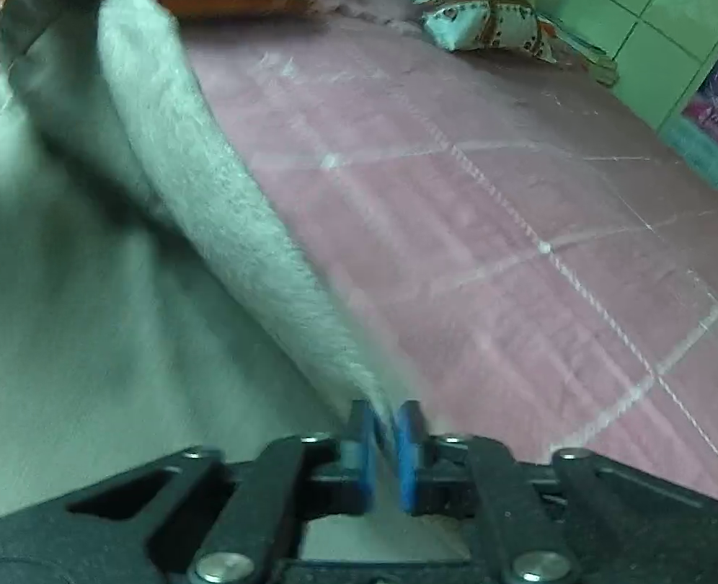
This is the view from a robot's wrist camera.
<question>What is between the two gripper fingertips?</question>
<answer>the edge of a blanket</answer>
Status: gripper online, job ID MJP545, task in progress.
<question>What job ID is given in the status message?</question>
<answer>The job ID is MJP545.</answer>
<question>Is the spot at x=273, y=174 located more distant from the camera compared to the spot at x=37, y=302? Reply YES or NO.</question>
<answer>YES</answer>
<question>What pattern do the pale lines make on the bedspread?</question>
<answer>The pale lines cross to form a grid of large checks.</answer>
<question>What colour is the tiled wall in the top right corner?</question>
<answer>The tiled wall is green.</answer>
